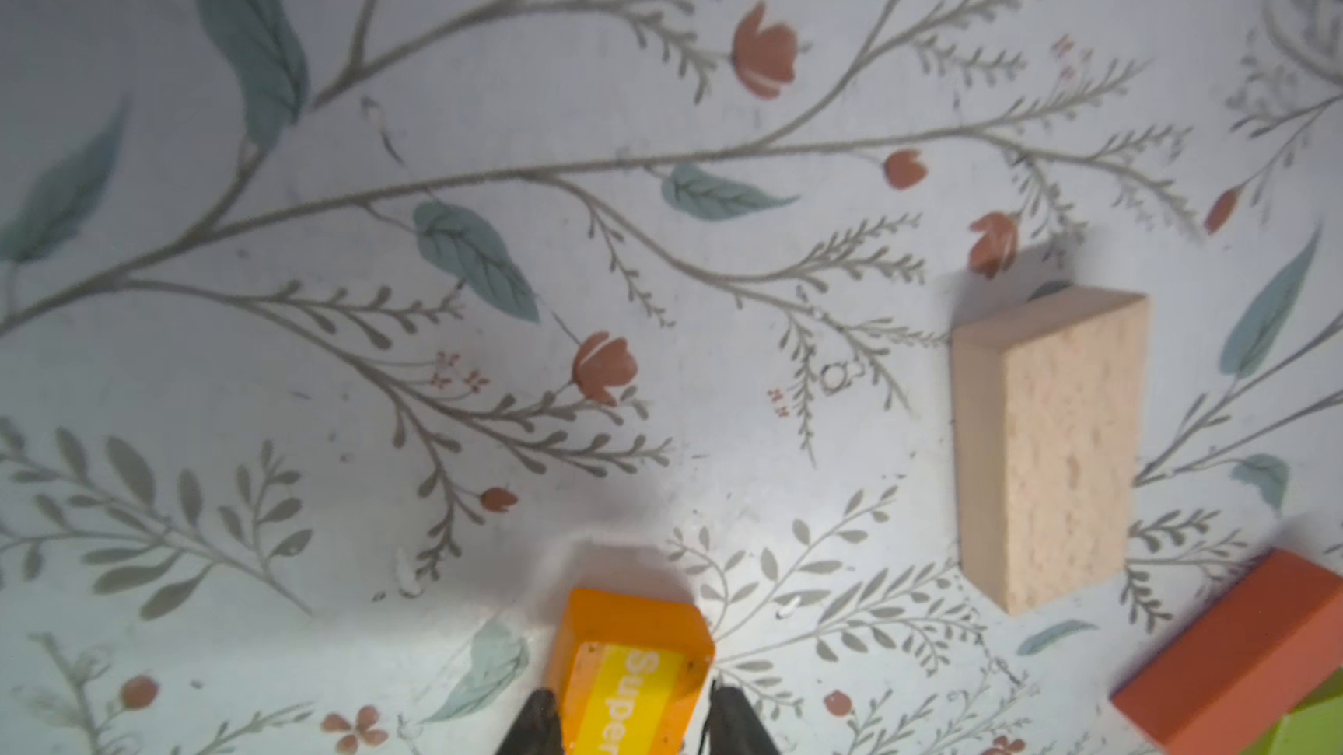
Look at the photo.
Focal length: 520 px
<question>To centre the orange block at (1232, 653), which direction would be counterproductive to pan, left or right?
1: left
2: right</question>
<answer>1</answer>
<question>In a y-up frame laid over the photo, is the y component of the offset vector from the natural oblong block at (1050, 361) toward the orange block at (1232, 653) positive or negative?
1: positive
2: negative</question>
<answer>2</answer>
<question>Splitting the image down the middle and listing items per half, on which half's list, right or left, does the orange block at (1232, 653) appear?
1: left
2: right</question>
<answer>2</answer>
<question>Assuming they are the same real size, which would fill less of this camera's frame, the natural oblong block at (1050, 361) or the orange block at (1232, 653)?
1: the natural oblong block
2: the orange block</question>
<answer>2</answer>
